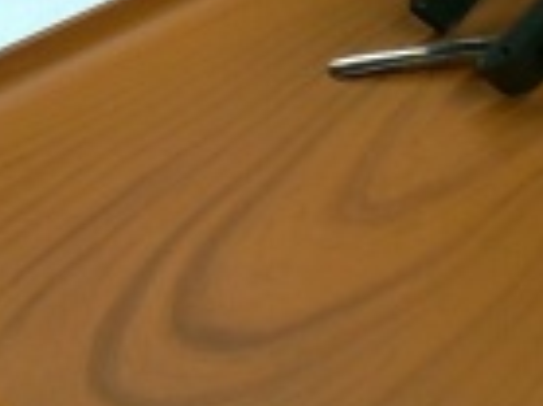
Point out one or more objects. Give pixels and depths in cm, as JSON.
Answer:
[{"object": "handle", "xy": [412, 56], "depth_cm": 31.5}]

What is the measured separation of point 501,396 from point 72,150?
14.3 cm

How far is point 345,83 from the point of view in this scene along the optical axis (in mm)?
305

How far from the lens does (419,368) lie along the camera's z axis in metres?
0.214

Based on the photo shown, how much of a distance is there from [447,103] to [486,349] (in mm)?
108

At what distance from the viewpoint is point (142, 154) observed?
0.263m

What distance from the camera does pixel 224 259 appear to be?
23.4cm

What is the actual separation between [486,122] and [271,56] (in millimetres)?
78

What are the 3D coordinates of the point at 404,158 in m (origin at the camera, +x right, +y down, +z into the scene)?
(0.041, -0.014, 0.278)

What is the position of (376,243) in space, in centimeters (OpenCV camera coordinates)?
(2.9, 1.2, 24.7)

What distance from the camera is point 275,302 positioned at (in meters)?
0.225

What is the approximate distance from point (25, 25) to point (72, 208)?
0.348 feet

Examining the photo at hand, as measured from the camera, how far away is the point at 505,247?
252 mm

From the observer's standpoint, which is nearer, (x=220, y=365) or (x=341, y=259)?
(x=220, y=365)

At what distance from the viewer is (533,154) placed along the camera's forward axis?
0.287 meters

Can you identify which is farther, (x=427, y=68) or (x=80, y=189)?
(x=427, y=68)

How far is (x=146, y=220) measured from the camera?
242 mm
